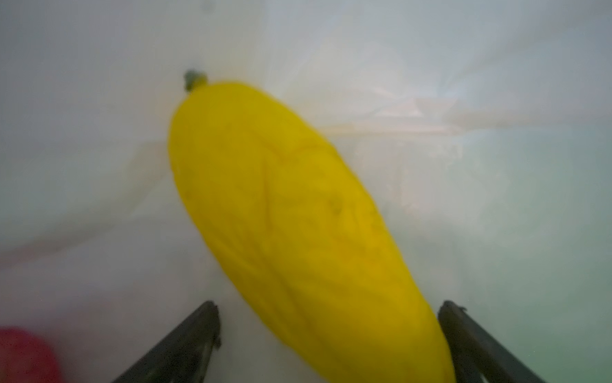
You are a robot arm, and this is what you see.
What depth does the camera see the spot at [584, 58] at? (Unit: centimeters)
The camera depth at the spot at [584, 58] is 17.1 cm.
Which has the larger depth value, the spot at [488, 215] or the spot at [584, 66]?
Looking at the spot at [488, 215] and the spot at [584, 66], the one further back is the spot at [584, 66].
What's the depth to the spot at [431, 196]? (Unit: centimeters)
The spot at [431, 196] appears at a camera distance of 12.8 cm.
